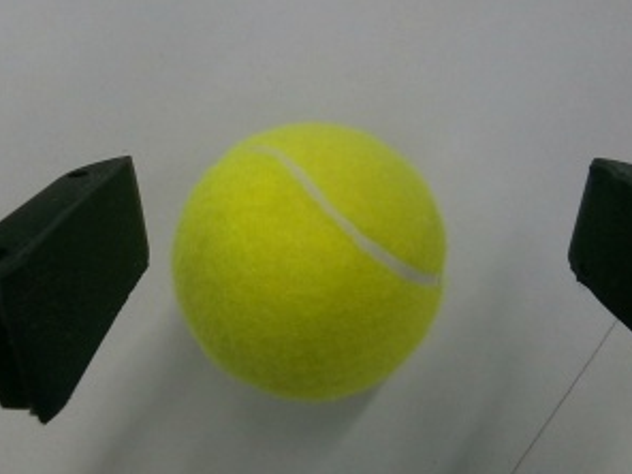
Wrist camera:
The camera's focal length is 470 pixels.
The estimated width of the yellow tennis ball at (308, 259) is 6.0 cm.
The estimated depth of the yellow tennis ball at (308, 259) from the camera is 8.8 cm.
